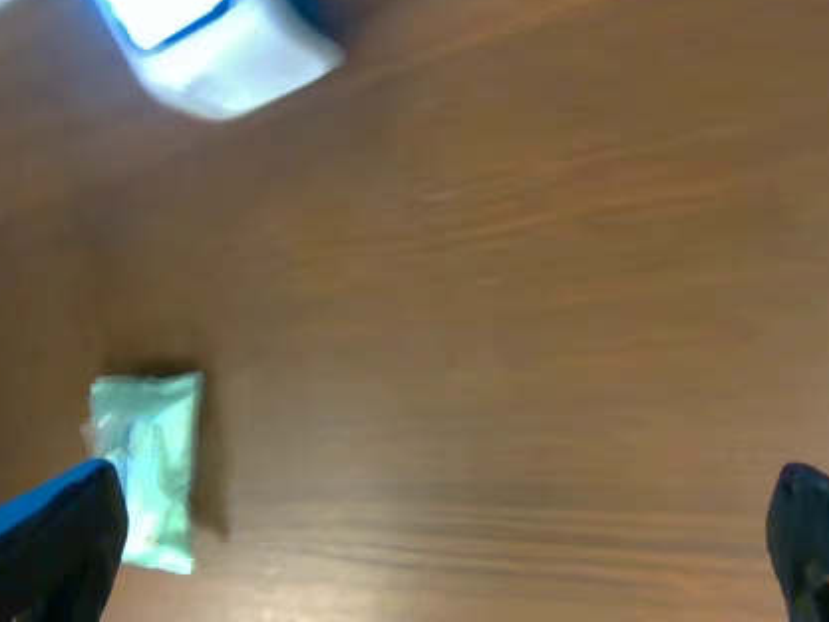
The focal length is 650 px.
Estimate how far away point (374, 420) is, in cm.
36.7
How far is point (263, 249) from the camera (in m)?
0.394
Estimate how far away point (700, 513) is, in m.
0.294
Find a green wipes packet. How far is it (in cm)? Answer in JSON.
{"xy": [142, 432], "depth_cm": 39.9}
